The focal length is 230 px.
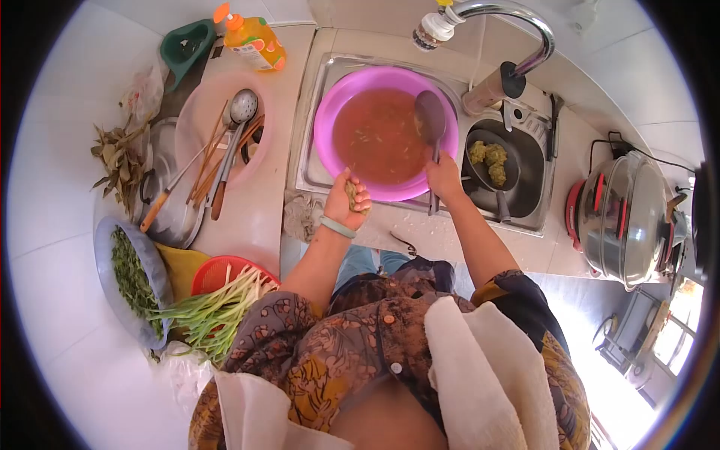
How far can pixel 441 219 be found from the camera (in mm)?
545

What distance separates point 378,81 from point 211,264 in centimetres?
66.7

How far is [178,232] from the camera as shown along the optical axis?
0.546 metres

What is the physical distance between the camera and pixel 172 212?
52.0 cm

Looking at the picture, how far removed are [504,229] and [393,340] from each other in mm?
490

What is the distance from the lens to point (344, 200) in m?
0.420

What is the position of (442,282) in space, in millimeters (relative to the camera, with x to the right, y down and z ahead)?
(164, 122, 412)

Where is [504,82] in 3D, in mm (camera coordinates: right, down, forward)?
(256, -239, 289)

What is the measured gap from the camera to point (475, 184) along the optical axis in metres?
0.627

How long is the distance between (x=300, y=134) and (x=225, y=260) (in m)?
0.389

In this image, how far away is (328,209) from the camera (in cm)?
41.7

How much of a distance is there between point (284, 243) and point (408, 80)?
20.97 inches

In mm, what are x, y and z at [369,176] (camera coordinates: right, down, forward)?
(32, -113, 600)

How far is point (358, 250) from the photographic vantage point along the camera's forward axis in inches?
35.24

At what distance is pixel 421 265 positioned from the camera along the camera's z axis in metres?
0.503

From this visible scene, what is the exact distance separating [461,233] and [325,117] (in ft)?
1.330

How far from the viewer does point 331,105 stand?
20.27 inches
